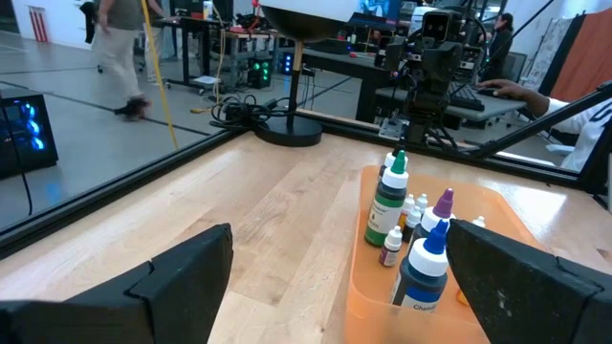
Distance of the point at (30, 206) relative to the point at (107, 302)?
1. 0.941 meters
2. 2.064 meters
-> 2. 2.064 meters
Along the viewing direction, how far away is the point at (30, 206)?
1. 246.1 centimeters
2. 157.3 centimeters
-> 2. 157.3 centimeters
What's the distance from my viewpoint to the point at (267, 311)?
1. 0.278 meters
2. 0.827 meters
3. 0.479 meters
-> 1. 0.278 meters
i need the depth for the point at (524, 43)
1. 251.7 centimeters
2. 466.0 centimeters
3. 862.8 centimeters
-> 2. 466.0 centimeters
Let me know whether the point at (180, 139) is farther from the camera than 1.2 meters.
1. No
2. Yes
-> 2. Yes
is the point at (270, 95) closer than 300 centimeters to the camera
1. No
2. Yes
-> 1. No
